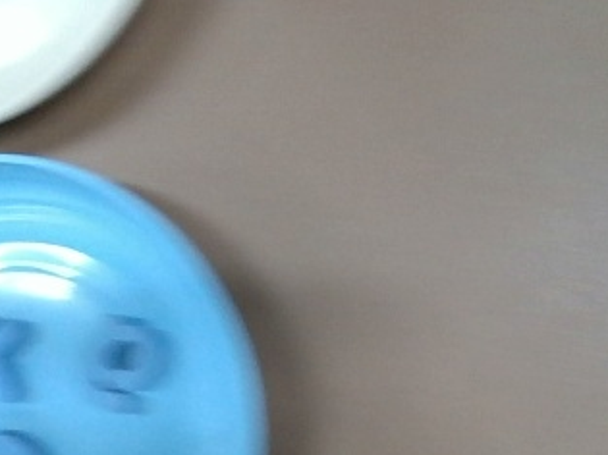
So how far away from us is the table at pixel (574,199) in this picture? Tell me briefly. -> Around 0.256 m.
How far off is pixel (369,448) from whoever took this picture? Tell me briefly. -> It's 0.258 m away.
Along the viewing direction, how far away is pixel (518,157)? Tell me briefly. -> 0.259 m, roughly.
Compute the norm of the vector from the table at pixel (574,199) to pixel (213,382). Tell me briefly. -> I get 0.138 m.
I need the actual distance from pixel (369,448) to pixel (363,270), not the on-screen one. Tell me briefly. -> Best guess: 0.062 m.
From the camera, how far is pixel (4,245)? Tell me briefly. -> I'd say 0.278 m.
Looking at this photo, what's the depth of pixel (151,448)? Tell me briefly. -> Around 0.263 m.
